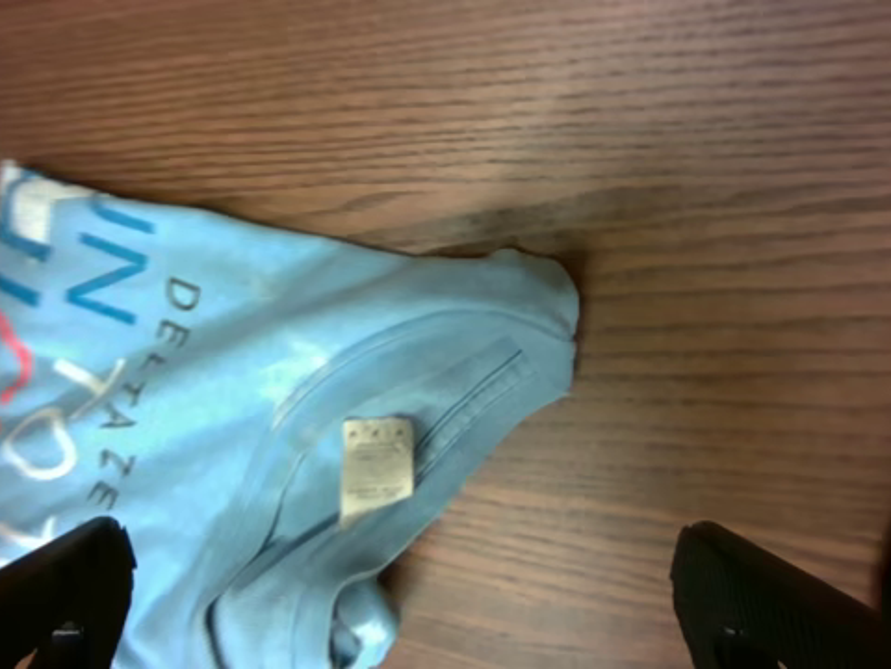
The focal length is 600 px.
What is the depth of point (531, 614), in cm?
25.9
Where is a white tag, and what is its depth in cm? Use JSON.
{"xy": [379, 437], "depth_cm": 22.9}
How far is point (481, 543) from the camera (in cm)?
25.7
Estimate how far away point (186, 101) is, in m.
0.242
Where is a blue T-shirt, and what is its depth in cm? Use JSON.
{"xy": [203, 333], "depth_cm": 25.0}
